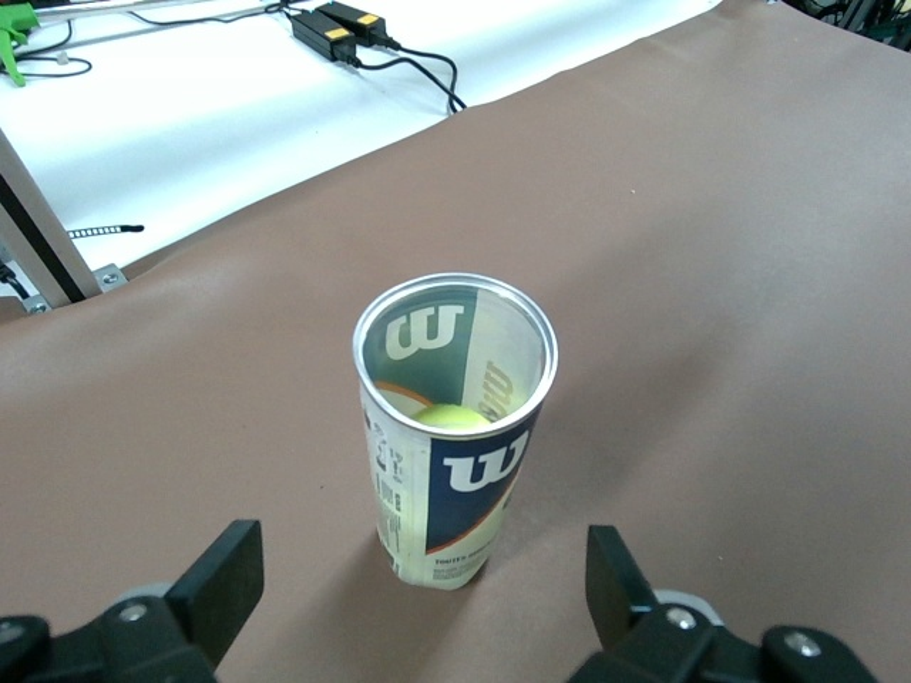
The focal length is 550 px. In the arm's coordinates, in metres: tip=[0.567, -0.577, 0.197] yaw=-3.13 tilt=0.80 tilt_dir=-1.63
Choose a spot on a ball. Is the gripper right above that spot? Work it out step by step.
Ball: at (451, 417)
Spot straight below the gripper: (421, 679)
Gap right in the image ≈ 0.011 m
Gap up in the image ≈ 0.086 m
Image right, in the arm's axes = (cos(yaw), sin(yaw)) = (cos(-3.13), sin(-3.13)) = (-1.000, -0.012)
Image up, in the arm's axes = (-sin(yaw), cos(yaw)) = (0.012, -1.000)
Move = gap right × image right + gap up × image up = 0.011 × (-1.000, -0.012) + 0.086 × (0.012, -1.000) = (-0.010, -0.086) m
Target = tip + move = (0.567, -0.577) + (-0.010, -0.086) = (0.557, -0.663) m
Distance to move = √((-0.010)² + (-0.086)²) = 0.087 m
Lined up (within 0.02 m)? 0.087 ≥ 0.02, so no
